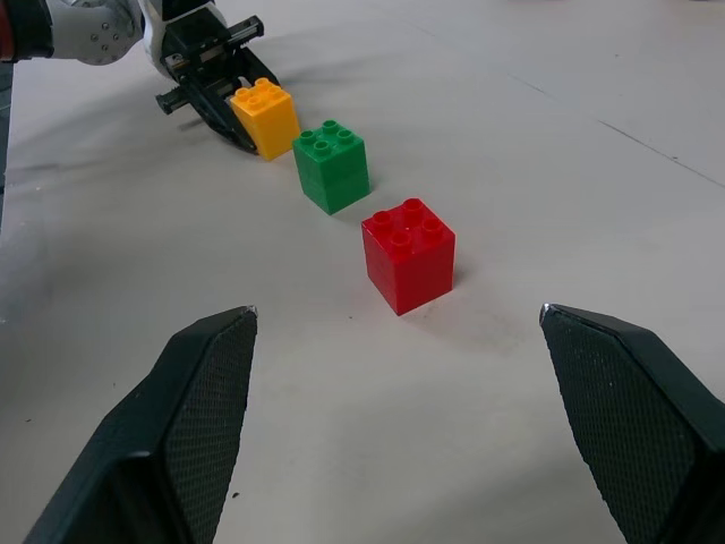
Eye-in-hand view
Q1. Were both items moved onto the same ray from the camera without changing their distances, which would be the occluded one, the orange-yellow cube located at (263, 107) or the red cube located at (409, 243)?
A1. the orange-yellow cube

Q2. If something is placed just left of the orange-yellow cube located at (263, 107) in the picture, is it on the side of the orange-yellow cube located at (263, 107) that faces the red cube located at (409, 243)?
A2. no

